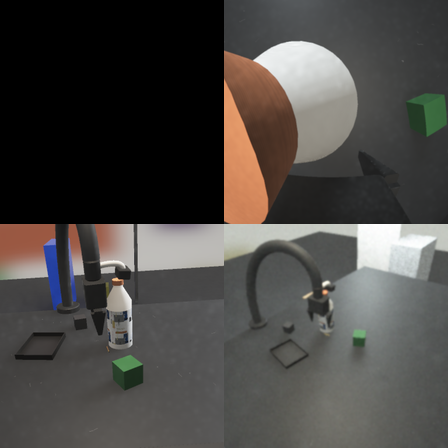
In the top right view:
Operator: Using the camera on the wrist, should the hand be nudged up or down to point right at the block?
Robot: Direction: up.
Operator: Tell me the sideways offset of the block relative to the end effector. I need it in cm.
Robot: 14.9cm right, more or less.
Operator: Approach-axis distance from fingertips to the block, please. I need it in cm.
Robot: The block: 0.9cm.
